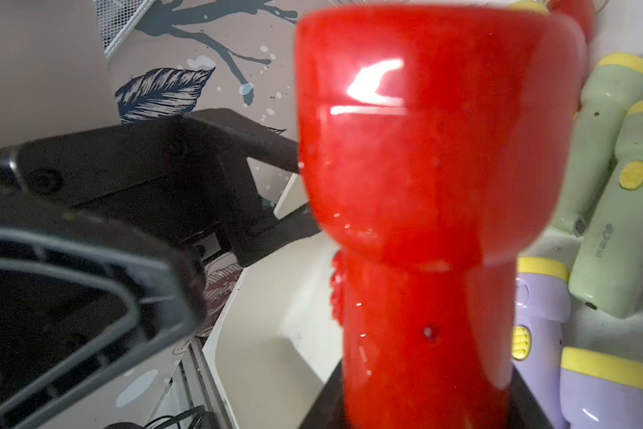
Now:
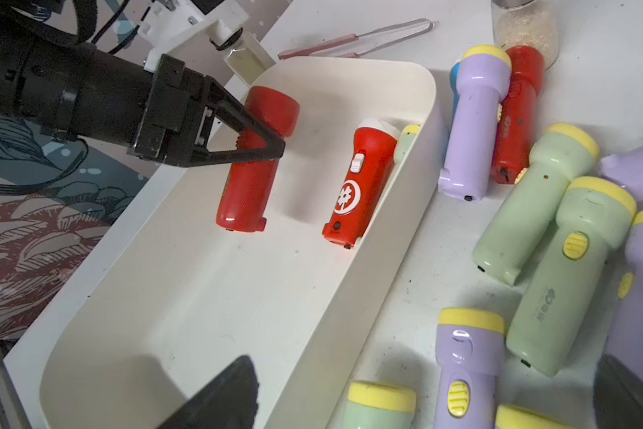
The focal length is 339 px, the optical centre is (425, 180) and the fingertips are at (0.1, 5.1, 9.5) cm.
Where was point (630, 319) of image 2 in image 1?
out of view
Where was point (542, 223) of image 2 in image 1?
[601, 162]
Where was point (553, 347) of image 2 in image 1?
[618, 284]
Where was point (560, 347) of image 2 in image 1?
[628, 284]
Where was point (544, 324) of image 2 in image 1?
[603, 261]
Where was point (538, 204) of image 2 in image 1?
[593, 145]
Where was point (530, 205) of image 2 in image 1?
[585, 148]
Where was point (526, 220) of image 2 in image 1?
[582, 163]
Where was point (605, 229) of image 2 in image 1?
out of view
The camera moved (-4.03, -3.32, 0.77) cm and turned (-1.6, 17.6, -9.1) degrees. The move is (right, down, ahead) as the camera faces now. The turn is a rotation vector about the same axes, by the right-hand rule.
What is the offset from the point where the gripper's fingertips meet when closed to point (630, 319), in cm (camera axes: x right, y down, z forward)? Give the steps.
In image 1: out of view, so can't triangulate
Depth ≈ 19.0 cm
Right of the camera ≈ 11.5 cm
Down from the camera ≈ 7.3 cm
From the fingertips = (right, down, depth) − fingertips = (11.5, 7.3, 19.0) − (0.1, 5.1, 9.5) = (11.4, 2.2, 9.5) cm
Between the fingers? no
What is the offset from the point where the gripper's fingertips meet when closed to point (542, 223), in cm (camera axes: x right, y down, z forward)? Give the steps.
In image 1: (601, 162)
Lens distortion: small
Corrected for the turn = (601, 162) rotated by (1.6, -17.6, 9.1) degrees = (485, 172)
Disparity in x = 485 − 542 = -57 px
Pixels from centre = 485 − 425 = 60 px
Depth = (focal length × move right − pixels from centre × move ahead) / disparity = (339 × (-4.03) − 60 × 0.77) / (-57) = (-1366.17 − 46.2) / (-57) = -1412.37 / (-57) = 24.8 cm
Right of the camera ≈ 8.7 cm
Down from the camera ≈ 2.9 cm
From the fingertips = (right, down, depth) − fingertips = (8.7, 2.9, 24.8) − (0.1, 5.1, 9.5) = (8.6, -2.2, 15.3) cm
Between the fingers? no
